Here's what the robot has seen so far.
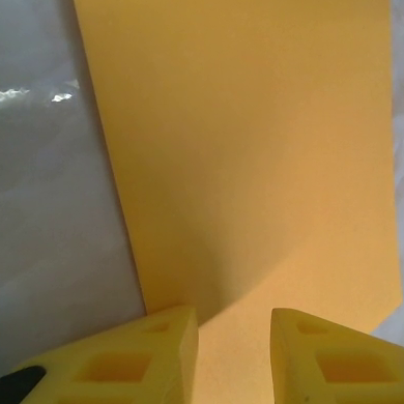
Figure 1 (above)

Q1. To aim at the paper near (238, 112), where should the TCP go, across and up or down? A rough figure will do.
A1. right: 0 inches; up: 2 inches

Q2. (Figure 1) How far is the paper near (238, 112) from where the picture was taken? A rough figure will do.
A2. 4 inches

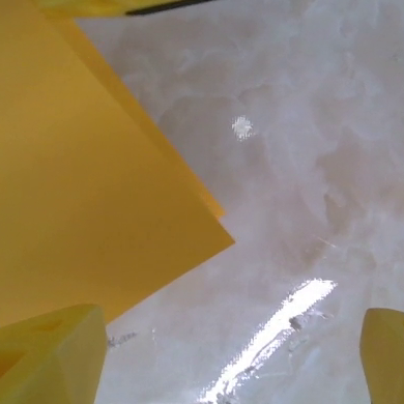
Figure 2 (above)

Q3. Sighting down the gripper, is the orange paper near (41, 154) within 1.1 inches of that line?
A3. no

